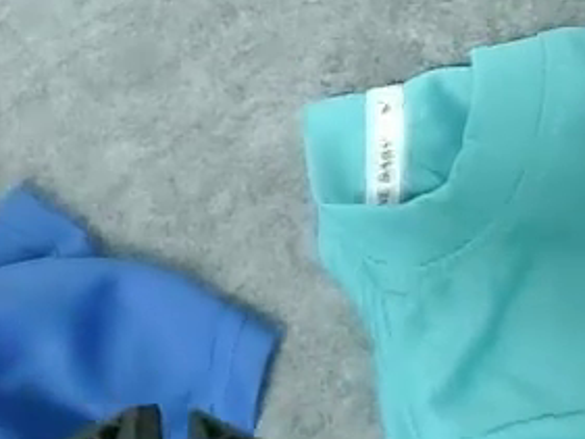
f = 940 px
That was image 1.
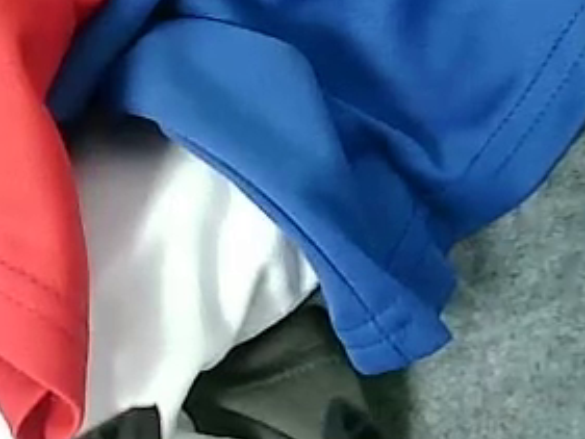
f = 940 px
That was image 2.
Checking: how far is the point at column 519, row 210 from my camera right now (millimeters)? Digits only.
258

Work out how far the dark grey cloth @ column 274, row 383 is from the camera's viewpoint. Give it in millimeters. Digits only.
247

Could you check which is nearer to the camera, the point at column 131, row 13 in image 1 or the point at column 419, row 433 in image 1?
point at column 419, row 433 in image 1

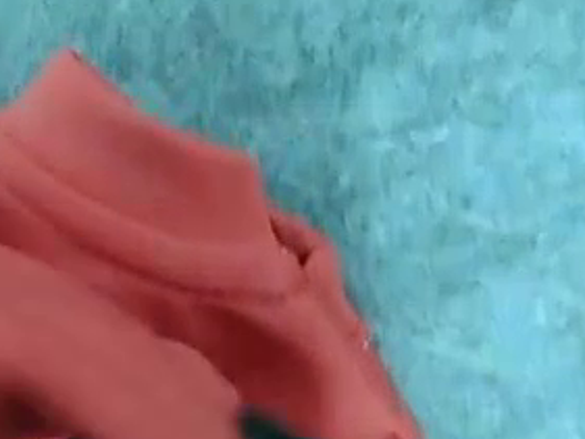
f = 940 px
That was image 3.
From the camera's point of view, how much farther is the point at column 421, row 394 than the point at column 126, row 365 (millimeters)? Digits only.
69

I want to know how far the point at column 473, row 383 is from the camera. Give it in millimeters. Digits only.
185

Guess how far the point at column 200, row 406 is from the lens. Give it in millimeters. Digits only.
122

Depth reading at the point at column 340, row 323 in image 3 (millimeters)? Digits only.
160

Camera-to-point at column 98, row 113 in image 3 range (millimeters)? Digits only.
146

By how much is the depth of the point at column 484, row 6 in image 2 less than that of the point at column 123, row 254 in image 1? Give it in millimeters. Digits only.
61

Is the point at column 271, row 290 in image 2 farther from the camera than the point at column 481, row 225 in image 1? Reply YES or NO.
NO

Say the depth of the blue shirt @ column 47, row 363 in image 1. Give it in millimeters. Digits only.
278

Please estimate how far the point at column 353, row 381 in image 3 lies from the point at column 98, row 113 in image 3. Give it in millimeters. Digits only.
59

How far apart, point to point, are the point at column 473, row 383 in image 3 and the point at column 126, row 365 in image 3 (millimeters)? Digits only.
90

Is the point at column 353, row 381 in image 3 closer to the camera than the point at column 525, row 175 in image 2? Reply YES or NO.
YES

